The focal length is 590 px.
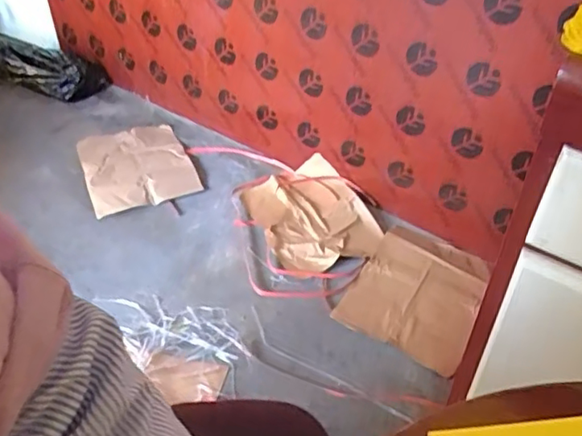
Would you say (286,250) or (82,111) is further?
(82,111)

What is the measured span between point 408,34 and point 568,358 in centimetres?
74.6

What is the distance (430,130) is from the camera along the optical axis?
1.305 meters

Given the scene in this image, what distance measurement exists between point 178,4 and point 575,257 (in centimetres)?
124.6

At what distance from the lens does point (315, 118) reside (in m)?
1.503

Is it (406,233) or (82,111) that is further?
(82,111)

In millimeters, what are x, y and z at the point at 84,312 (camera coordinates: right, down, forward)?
(-113, 52, 327)

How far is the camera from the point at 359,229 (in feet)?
4.526

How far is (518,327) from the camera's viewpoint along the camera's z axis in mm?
714

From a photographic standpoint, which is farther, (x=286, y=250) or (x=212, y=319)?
(x=286, y=250)

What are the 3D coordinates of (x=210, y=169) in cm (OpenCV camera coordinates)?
(-21.5, -13.0, 158.8)

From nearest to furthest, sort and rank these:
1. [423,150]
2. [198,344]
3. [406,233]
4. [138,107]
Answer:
[198,344] → [423,150] → [406,233] → [138,107]

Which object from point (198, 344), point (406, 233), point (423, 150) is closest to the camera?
point (198, 344)

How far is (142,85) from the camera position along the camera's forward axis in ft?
6.065

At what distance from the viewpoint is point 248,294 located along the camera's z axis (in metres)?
1.283

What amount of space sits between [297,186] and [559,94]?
3.346 ft

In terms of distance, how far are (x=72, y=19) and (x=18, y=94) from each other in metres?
0.303

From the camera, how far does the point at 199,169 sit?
1.599 metres

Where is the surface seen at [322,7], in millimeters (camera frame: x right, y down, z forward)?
(69, -461, 1294)

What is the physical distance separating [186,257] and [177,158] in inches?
15.07

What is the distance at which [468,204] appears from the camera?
1.324 metres

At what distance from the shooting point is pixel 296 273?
132.6 centimetres

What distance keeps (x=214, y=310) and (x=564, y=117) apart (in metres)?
0.837
